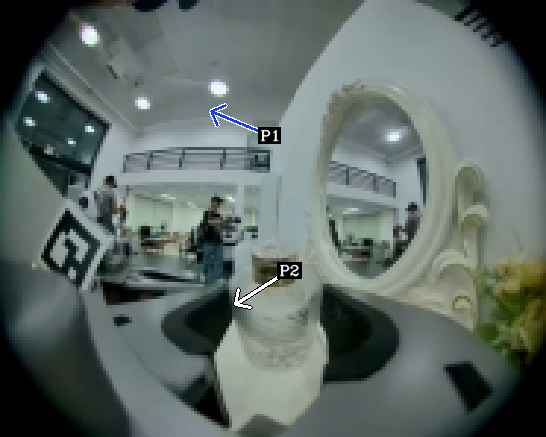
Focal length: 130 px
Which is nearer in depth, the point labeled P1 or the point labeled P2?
The point labeled P2
